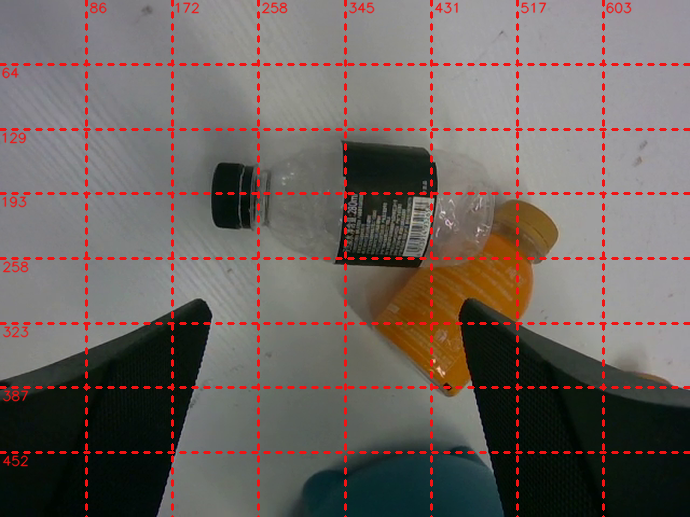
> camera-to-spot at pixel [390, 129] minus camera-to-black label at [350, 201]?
approx. 0.050m
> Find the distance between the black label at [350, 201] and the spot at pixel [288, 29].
approx. 0.095m
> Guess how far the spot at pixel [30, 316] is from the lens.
approx. 0.216m
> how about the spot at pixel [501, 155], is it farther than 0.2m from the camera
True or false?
true
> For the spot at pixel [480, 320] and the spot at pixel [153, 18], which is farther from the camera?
the spot at pixel [153, 18]
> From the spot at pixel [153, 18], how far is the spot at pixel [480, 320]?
approx. 0.193m
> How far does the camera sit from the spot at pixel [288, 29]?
approx. 0.206m
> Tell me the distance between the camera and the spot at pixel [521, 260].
approx. 0.236m
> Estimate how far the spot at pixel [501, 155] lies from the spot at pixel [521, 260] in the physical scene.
approx. 0.070m
